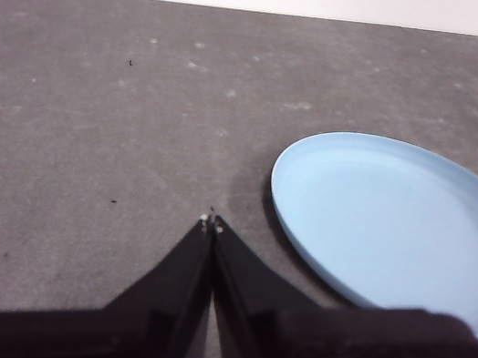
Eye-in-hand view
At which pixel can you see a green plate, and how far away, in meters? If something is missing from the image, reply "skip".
skip

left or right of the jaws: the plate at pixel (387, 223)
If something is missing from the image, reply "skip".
Right

